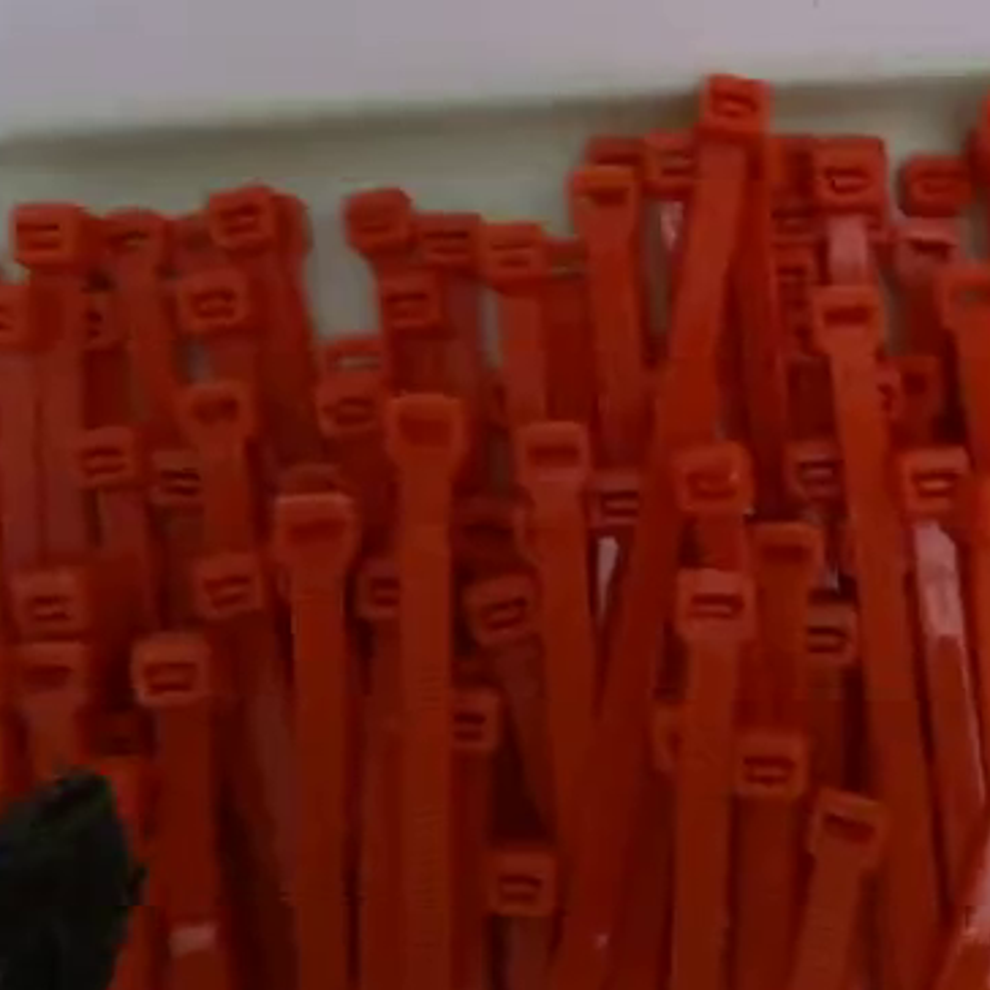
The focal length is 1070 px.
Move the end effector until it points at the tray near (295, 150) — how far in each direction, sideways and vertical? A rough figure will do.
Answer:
Getting the TCP in line with the tray near (295, 150) takes 49mm to the left and 43mm up.
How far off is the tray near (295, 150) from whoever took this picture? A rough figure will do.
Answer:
The tray near (295, 150) appears at a camera distance of 149mm.
